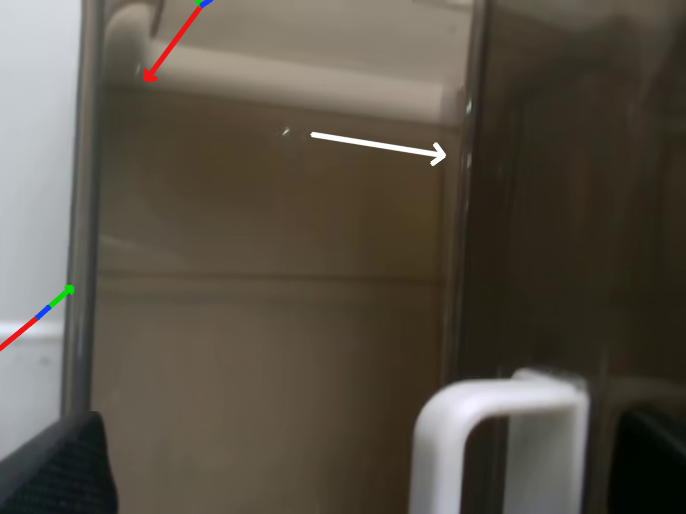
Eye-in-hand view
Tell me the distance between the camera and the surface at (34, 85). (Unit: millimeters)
~227mm

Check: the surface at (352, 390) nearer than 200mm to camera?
nope

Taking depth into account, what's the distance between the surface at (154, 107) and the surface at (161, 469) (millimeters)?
~136mm

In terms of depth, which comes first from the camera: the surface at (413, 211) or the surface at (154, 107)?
the surface at (154, 107)

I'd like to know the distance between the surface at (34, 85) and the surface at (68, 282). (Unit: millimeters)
~70mm

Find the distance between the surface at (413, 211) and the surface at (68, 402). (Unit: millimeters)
~155mm

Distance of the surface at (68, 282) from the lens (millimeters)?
~233mm

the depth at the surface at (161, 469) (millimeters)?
~246mm

